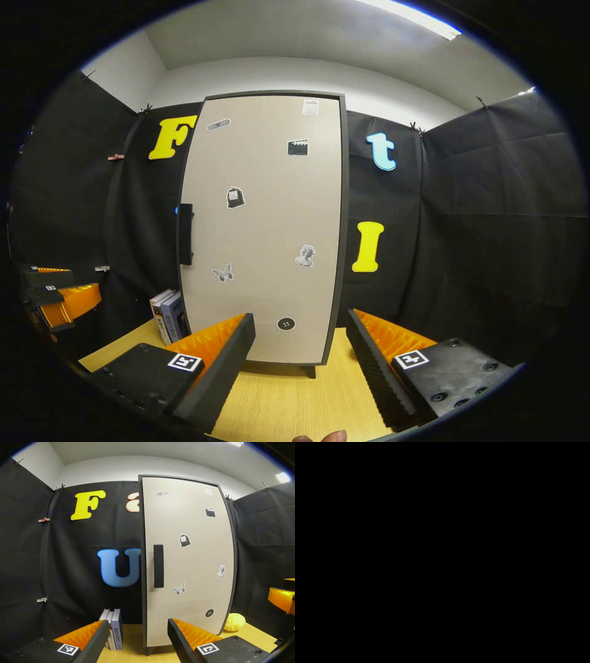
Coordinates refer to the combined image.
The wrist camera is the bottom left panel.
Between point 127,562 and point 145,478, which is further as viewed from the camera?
point 127,562

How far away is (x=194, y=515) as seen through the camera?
435 millimetres

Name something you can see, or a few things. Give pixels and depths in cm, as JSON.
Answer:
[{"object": "tall beige cabinet door", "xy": [188, 561], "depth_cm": 41.9}]

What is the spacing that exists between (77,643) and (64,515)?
3.503 feet

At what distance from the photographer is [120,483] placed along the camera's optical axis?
0.93 meters

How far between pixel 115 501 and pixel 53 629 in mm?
1365

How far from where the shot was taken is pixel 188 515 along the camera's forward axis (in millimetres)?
433

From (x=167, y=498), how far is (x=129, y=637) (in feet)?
2.90

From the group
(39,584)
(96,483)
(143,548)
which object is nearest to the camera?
(143,548)

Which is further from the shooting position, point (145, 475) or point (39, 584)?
point (39, 584)

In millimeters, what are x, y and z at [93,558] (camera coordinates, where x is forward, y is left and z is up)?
(827, 393, -47)

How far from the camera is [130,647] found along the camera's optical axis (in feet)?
1.61

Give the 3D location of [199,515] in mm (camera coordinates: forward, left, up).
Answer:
(436, -205, 167)

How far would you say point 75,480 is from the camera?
0.86 m

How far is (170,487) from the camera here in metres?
0.44

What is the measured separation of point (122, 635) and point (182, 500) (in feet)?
2.62

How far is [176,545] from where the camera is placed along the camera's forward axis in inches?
16.49

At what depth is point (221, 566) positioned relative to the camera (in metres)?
0.43
